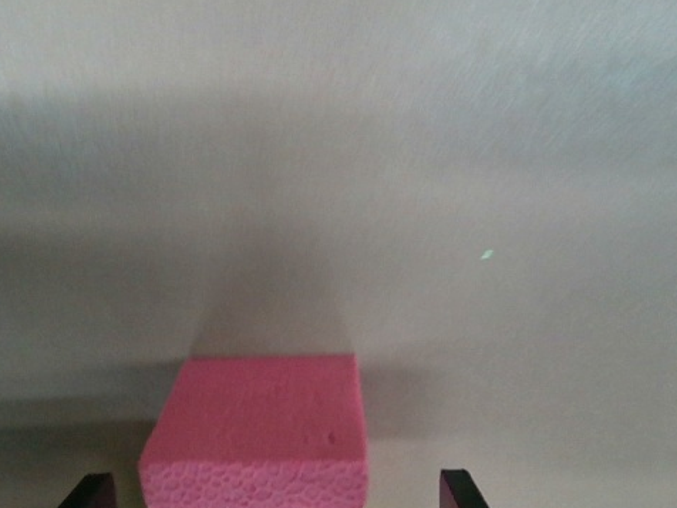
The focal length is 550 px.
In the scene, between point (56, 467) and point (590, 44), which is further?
point (56, 467)

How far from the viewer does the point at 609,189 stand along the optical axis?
18.0 centimetres

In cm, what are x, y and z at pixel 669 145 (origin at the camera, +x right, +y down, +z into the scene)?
(10.3, -3.4, 17.7)

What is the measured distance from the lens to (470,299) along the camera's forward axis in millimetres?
189

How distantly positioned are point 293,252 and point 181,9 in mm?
81

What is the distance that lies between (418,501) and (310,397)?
0.262 ft

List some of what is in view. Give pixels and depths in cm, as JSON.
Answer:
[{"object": "pink block", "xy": [262, 480], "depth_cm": 13.4}]

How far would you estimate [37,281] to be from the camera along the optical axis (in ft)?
0.61

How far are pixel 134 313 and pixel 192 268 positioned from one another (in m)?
0.03

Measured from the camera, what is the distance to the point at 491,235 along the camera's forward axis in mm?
184

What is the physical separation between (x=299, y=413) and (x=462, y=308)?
6.9 cm

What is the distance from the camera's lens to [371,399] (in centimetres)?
19.9

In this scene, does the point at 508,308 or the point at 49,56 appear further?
the point at 508,308

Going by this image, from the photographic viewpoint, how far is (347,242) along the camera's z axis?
0.18 metres

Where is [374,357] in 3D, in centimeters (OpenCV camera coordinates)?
(1.3, 3.7, 19.4)

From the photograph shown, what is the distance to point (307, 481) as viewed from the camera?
13.4cm

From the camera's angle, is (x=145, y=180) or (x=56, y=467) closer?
(x=145, y=180)

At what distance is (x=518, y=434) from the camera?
203 mm
